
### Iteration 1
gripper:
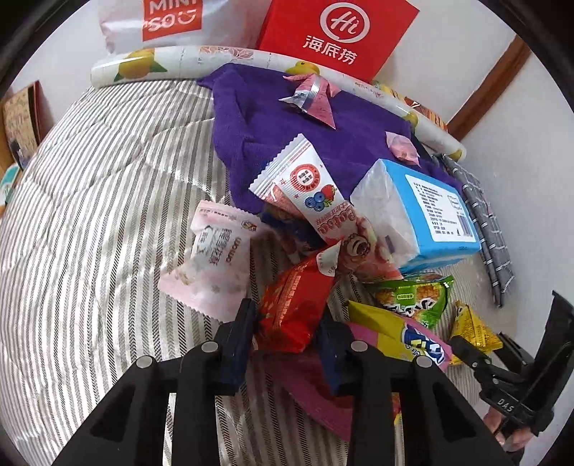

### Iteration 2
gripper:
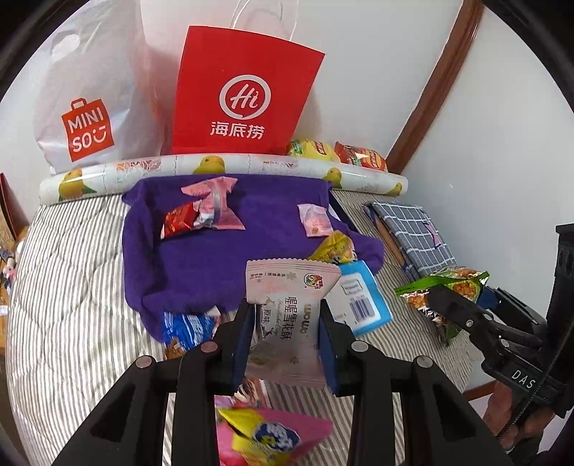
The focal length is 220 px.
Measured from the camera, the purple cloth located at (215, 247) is 11.2 inches away.
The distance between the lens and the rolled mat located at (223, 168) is 13.0 inches.
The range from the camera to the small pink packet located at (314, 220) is 14.0 inches.
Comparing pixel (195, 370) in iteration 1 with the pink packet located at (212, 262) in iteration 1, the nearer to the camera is pixel (195, 370) in iteration 1.
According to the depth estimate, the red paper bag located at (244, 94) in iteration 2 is 11.3 inches from the camera.
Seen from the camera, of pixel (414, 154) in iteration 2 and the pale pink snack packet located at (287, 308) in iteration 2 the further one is pixel (414, 154) in iteration 2.
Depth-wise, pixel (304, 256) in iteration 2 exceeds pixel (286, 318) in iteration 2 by 8.7 inches.
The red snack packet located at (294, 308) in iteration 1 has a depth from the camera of 3.7 inches.
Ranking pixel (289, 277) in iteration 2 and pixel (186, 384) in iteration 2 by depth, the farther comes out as pixel (289, 277) in iteration 2.
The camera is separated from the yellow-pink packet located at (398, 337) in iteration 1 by 3.9 inches.
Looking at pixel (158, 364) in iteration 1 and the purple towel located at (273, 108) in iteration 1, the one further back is the purple towel located at (273, 108) in iteration 1.
